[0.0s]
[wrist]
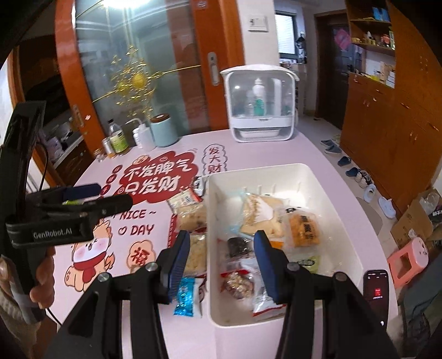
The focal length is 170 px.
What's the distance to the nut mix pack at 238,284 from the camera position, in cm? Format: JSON {"answer_cm": 25}
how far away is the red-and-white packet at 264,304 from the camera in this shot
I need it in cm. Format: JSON {"answer_cm": 21}
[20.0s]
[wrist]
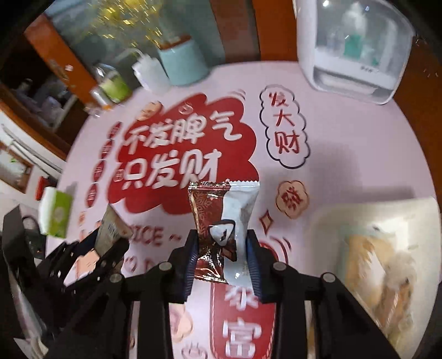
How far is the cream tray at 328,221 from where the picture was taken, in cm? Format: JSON {"answer_cm": 20}
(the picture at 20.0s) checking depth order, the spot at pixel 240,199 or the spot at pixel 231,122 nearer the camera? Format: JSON {"answer": "spot at pixel 240,199"}
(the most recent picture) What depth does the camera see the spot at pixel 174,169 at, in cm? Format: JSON {"answer_cm": 30}
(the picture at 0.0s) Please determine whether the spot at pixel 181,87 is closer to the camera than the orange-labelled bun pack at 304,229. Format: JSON {"answer": false}
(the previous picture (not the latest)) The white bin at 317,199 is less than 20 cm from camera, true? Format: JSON {"answer": false}
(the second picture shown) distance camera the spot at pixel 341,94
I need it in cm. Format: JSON {"answer_cm": 27}
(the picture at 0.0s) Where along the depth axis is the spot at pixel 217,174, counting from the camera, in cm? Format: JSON {"answer_cm": 39}
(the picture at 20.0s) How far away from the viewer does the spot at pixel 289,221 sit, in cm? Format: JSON {"answer_cm": 22}
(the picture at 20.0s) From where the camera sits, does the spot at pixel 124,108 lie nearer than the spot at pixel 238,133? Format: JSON {"answer": false}
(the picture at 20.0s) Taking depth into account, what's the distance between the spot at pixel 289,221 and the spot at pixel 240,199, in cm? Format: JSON {"answer_cm": 14}
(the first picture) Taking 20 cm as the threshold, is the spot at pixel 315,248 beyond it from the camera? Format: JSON {"answer": true}
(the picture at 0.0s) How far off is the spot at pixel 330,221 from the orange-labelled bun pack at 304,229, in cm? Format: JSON {"answer_cm": 6}
